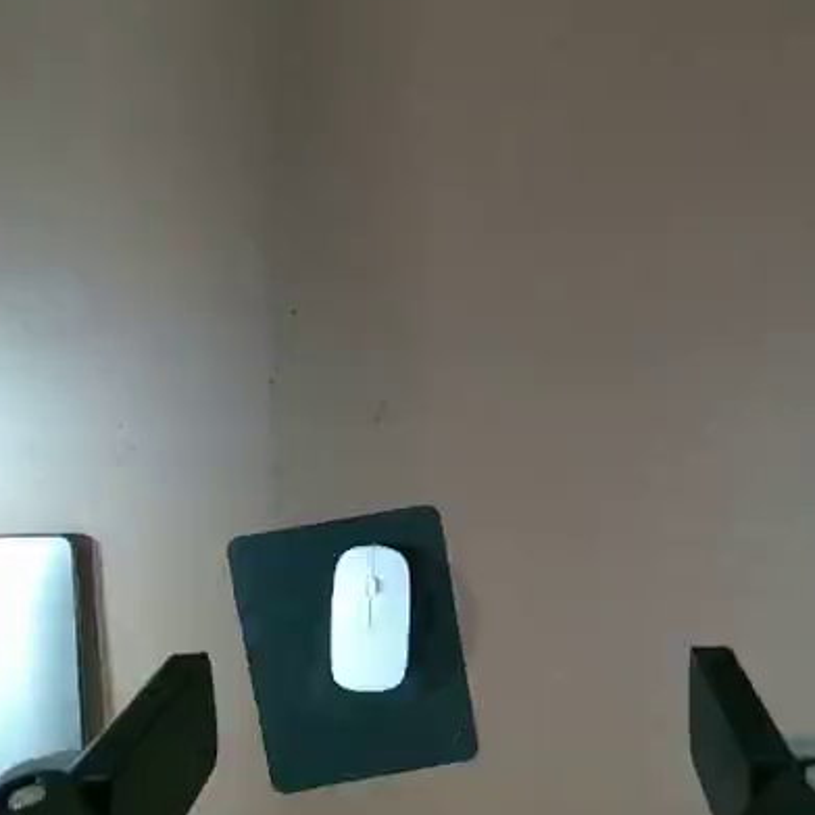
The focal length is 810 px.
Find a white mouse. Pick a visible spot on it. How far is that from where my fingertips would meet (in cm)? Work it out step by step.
Where the fingertips would meet: pixel (458, 653), depth ≈ 15.6 cm
White mouse: pixel (372, 584), depth ≈ 59.3 cm
Ahead = object depth - fingertip depth = 59.3 - 15.6 = 43.7 cm
Right of the fingertips ≈ -8.8 cm
Down from the fingertips ≈ 10.3 cm
Total distance = sqrt(ahead^2 + right^2 + down^2) = sqrt(43.7^2 + (-8.8)^2 + 10.3^2) = 45.8 cm
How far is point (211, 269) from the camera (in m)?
0.592
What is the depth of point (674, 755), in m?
0.640
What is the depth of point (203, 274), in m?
0.592
